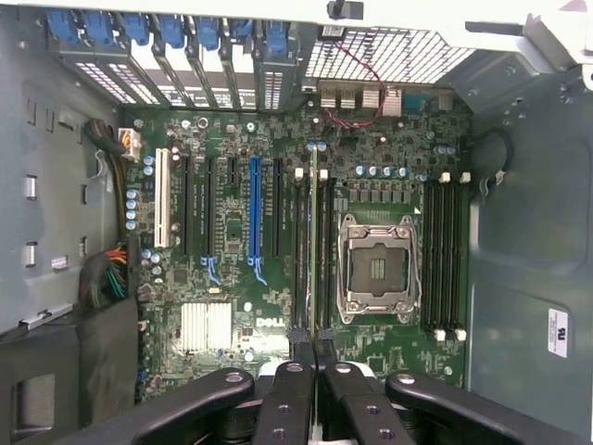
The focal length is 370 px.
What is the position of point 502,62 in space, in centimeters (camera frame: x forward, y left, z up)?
(23.4, -13.4, 10.6)

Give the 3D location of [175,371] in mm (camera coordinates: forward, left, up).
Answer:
(332, 110, -132)

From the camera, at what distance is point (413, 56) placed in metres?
0.257

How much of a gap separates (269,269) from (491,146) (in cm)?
22.8

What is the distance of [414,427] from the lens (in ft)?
0.312

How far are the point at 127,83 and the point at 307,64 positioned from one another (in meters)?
0.134

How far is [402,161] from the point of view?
0.347 meters

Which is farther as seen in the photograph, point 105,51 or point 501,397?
point 501,397

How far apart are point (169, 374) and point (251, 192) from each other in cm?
18.2

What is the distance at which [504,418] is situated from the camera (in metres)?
0.081

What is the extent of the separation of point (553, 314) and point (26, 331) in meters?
0.328

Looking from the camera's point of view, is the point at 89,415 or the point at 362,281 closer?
the point at 89,415

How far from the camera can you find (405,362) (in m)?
0.351

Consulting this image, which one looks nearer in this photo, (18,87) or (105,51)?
(18,87)

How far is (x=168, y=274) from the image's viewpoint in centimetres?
33.0

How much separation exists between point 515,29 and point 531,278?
0.172m

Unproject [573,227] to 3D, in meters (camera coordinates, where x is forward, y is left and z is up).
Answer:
(0.227, -0.175, -0.001)

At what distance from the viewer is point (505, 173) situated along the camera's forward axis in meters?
0.305

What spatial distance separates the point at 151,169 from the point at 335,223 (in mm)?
172

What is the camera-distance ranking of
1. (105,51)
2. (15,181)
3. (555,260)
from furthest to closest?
(555,260), (105,51), (15,181)

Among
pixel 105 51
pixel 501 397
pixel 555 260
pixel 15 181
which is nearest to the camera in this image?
pixel 15 181

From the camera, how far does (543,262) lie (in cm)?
25.7

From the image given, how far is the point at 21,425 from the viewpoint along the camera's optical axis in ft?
0.646
